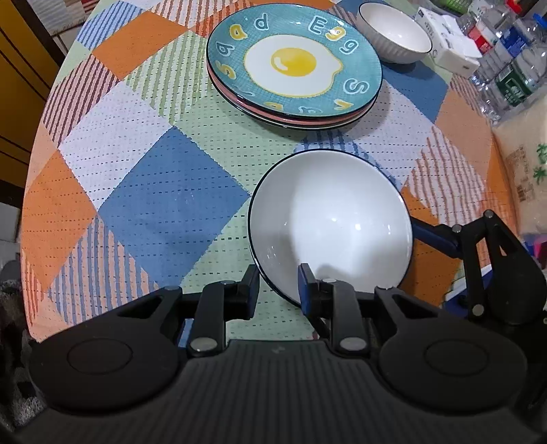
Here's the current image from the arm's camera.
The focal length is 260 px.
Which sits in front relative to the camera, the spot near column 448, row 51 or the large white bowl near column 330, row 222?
I'd say the large white bowl.

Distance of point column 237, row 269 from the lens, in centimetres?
Approximately 22.7 cm.

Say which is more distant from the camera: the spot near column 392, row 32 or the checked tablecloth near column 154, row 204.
It would be the spot near column 392, row 32.

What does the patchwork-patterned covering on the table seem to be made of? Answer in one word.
Fabric

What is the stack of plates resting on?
The patterned tablecloth

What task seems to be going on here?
A gripper seems to be picking up or placing a white bowl on a table.

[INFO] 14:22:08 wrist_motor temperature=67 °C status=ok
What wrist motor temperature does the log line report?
67 °C

